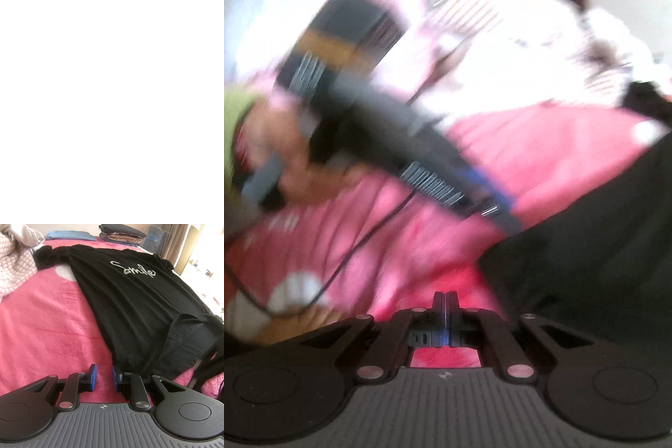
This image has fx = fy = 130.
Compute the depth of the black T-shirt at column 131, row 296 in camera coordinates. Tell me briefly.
28.3 cm or so.
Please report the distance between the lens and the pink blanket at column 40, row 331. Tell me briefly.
Somewhere near 16.7 cm.
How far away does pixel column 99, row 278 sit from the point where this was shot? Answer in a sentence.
The depth is 29.6 cm.
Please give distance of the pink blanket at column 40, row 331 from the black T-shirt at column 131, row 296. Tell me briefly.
Somewhere around 20.7 cm.
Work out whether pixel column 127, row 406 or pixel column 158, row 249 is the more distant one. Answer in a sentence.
That's pixel column 158, row 249.
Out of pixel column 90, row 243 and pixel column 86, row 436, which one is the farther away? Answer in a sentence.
Pixel column 90, row 243 is further.
